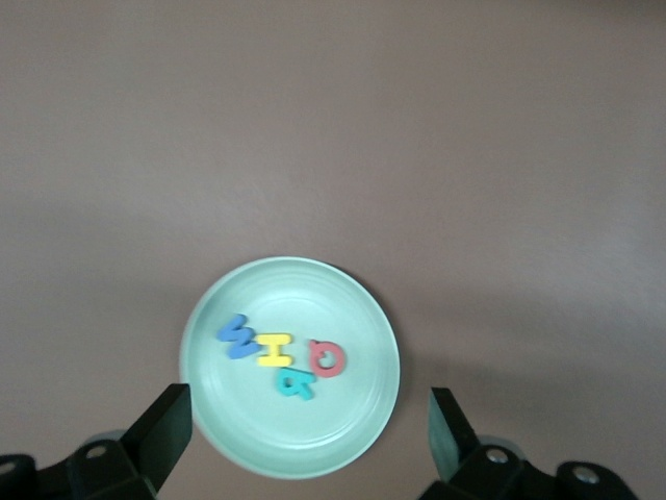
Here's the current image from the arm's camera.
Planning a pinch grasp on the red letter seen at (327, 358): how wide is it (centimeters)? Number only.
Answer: 3.3
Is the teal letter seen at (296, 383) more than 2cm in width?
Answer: yep
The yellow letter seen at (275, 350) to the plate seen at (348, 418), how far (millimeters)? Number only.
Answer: 92
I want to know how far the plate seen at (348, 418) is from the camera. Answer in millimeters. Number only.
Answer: 373
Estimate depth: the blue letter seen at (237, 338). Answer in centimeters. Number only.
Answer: 38.2
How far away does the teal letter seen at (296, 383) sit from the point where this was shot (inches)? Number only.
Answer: 14.9
